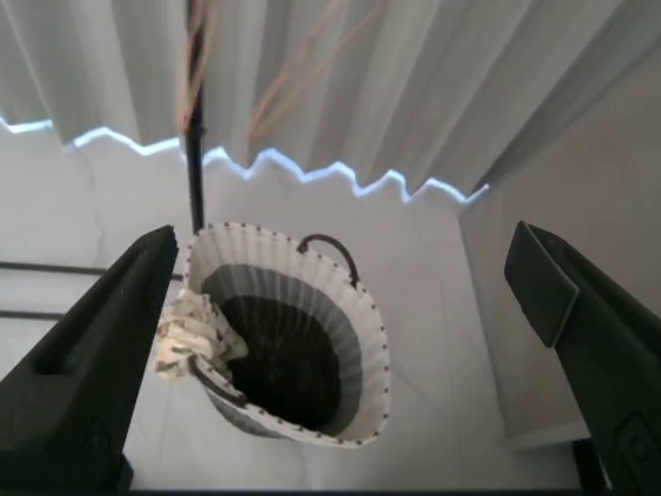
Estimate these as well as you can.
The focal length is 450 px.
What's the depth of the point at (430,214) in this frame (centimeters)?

About 164.9cm

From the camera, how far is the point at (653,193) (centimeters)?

About 103.4cm

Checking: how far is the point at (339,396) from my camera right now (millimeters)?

About 1093mm

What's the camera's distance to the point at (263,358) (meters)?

About 1.224m

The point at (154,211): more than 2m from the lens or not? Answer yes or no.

No

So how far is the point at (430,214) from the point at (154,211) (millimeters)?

About 955mm

